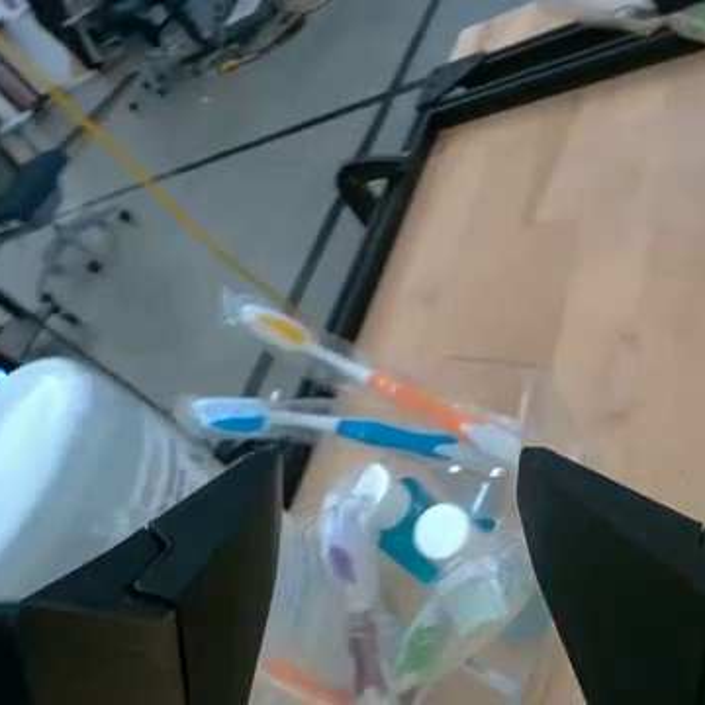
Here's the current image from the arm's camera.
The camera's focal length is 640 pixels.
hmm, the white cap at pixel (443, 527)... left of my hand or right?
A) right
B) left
A)
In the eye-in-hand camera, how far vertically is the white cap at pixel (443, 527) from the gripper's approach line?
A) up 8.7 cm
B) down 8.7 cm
B)
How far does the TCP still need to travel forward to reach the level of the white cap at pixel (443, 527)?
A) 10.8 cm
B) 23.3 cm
A)
